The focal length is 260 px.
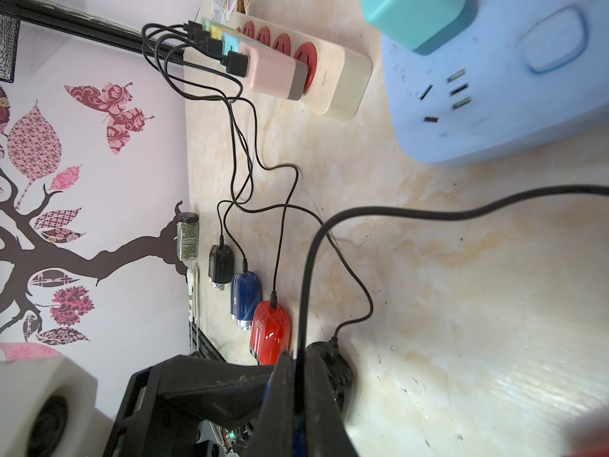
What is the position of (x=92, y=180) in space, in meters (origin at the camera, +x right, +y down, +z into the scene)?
(-0.537, -0.114, 0.634)

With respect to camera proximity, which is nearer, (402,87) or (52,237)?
(402,87)

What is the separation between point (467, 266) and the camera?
5.80 inches

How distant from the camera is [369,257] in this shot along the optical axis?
0.671ft

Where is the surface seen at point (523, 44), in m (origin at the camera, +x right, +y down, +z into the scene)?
(0.083, -0.065, 0.096)

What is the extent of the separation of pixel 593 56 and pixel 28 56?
37.00 inches

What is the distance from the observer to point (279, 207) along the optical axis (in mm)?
312

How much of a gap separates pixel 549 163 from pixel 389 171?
8.4 centimetres

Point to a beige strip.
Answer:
(340, 79)

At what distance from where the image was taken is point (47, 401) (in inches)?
3.32

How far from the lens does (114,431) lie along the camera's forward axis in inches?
5.30

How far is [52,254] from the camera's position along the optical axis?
0.59 metres

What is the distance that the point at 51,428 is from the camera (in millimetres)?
86

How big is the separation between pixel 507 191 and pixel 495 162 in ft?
0.05

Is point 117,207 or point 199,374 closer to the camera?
point 199,374

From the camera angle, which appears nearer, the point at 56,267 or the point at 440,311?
the point at 440,311

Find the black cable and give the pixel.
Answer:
[458,216]

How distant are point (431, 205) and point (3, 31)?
36.31 inches

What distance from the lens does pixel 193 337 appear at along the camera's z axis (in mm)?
719
